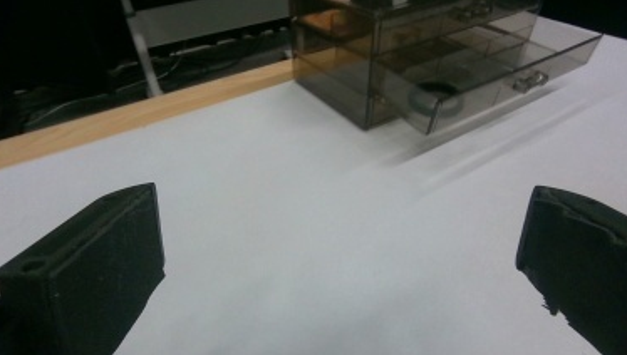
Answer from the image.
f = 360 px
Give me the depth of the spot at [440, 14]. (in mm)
about 317 millimeters
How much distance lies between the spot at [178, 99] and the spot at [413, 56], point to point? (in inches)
about 11 inches
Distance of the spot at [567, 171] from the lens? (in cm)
about 30 centimeters
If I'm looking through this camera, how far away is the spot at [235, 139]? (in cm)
about 34 centimeters
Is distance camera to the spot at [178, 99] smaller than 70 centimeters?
yes
